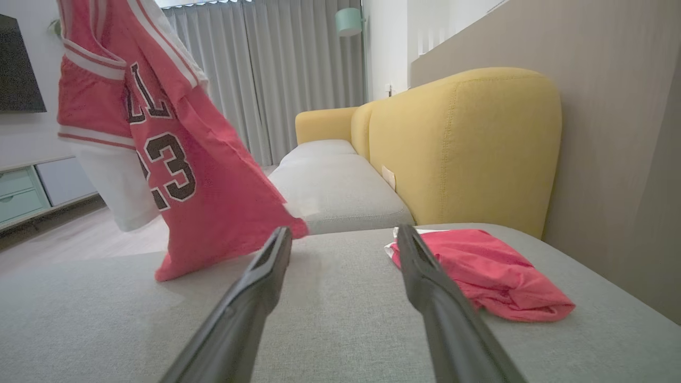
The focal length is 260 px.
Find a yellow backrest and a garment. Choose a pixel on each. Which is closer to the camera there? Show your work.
Yellow backrest: at (463, 143), depth ≈ 58.8 cm
Garment: at (171, 159), depth ≈ 31.3 cm
Depths: 31.3 < 58.8
Closer: garment
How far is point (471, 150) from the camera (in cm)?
58.9
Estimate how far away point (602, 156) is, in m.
0.523
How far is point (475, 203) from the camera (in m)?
0.629
